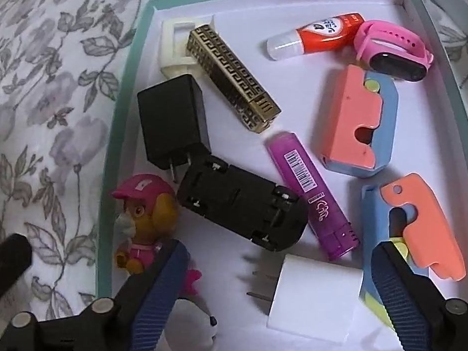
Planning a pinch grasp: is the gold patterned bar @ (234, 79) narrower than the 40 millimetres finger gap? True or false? true
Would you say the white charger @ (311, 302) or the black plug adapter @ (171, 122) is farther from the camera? the black plug adapter
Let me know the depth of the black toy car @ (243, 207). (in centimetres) ~16.3 centimetres
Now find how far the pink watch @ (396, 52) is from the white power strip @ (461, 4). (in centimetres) ~11.6 centimetres
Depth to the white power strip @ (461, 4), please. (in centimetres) ~21.0 centimetres
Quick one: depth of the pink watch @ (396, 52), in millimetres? ~176 millimetres
